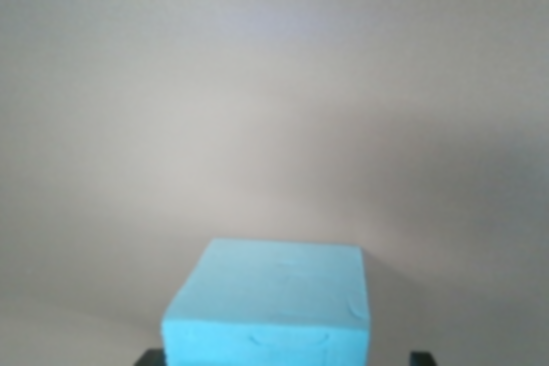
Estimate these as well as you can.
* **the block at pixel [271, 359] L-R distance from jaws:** 4 mm left
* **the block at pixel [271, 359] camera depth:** 120 mm
